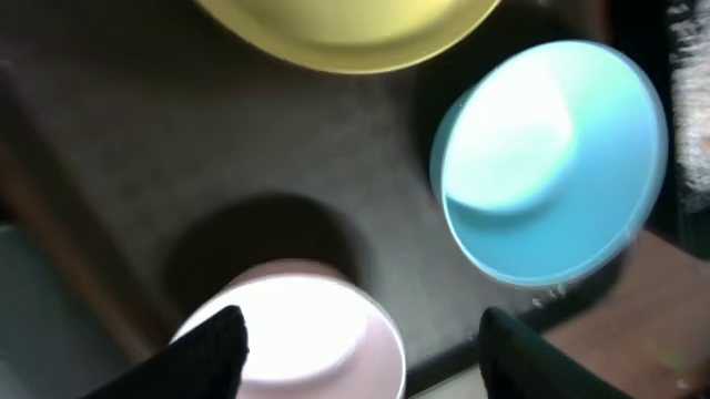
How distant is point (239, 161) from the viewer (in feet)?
0.638

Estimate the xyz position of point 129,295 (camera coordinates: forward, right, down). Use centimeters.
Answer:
(20.0, -12.8, 5.4)

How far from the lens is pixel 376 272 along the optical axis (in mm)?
226

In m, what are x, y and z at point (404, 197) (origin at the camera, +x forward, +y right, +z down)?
(0.217, 0.028, -0.001)

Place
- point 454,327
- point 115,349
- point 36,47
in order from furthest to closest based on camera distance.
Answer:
point 454,327 > point 115,349 > point 36,47

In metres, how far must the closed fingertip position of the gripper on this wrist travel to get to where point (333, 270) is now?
0.120

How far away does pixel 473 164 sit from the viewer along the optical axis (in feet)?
0.712

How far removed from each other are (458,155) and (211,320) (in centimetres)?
16.8

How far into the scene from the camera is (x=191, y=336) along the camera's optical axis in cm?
7.7

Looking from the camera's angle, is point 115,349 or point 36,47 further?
point 115,349

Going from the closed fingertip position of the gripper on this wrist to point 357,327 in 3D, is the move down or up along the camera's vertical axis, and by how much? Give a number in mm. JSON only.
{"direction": "down", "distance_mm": 46}

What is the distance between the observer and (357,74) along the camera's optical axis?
0.195 m

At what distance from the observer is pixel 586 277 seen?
25.5 cm

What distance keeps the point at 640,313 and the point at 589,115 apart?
0.175 metres

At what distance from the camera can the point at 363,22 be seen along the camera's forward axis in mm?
187

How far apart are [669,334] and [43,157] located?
0.440 metres

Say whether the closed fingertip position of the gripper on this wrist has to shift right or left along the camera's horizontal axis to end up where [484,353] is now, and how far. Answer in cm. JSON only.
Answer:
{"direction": "right", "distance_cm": 3.3}

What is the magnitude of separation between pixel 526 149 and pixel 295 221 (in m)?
0.147

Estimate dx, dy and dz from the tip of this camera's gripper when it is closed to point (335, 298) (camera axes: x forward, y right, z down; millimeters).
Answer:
(125, -13, 27)

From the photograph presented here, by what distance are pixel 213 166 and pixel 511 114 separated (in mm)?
174

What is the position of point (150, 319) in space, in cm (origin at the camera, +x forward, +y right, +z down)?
(20.6, -12.0, 6.9)

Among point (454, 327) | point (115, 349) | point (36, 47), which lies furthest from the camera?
point (454, 327)

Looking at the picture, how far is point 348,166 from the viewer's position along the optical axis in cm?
20.7

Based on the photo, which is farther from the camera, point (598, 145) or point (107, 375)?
point (598, 145)

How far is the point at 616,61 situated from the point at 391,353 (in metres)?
0.184

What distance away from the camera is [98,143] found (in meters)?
0.180
